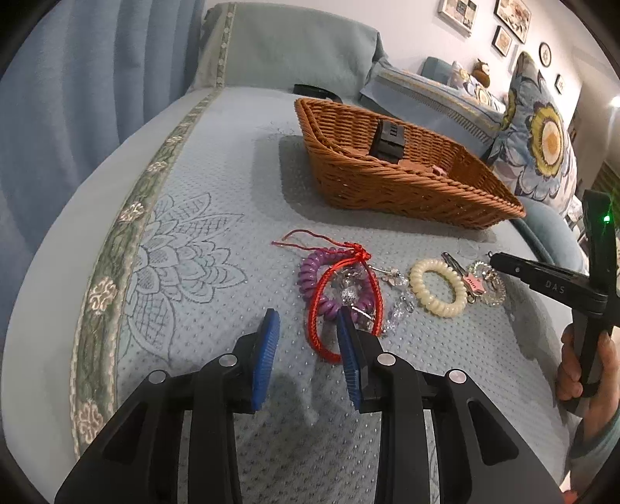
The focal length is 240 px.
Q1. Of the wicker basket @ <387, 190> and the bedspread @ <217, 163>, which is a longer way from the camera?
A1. The more distant is the bedspread.

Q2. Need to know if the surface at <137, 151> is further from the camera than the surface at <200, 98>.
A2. no

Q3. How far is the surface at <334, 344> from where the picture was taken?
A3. It's 127 mm away.

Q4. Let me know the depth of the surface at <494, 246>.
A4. Maybe 246 mm.

